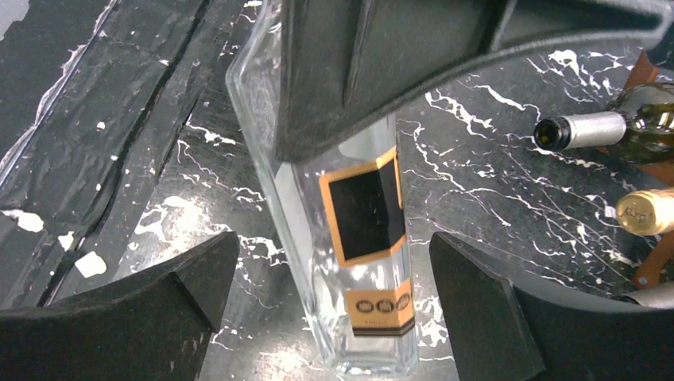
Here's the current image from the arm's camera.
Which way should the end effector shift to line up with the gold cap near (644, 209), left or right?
right
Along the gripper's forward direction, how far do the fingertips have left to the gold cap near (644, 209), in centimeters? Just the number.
4.6
